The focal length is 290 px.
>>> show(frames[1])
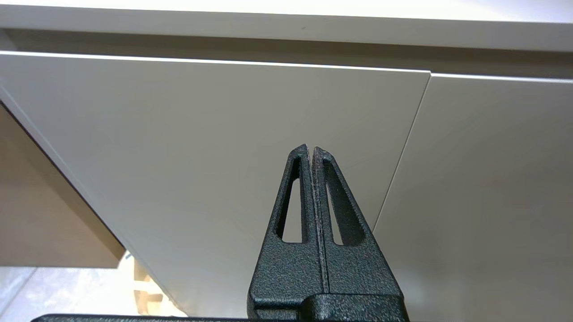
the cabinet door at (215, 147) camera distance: 36.7 centimetres
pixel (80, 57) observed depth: 30.1 centimetres
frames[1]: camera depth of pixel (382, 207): 46.6 centimetres
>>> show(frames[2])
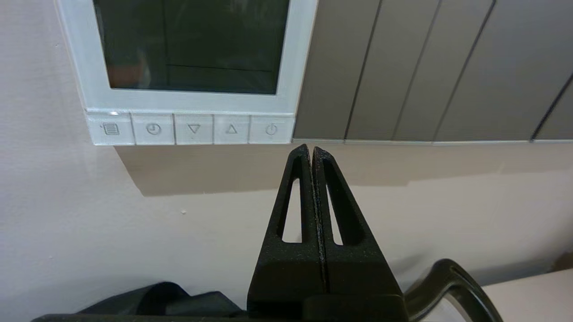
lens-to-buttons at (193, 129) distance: 12.4 centimetres
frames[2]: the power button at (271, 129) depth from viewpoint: 13.5 centimetres
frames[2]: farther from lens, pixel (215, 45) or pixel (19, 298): pixel (19, 298)
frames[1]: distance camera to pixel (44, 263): 88.3 centimetres
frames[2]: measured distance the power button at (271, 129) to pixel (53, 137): 9.6 centimetres
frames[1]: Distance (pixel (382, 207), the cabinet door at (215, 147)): 27.7 centimetres
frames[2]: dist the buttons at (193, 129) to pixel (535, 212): 33.8 centimetres
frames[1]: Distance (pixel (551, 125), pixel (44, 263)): 122.5 centimetres
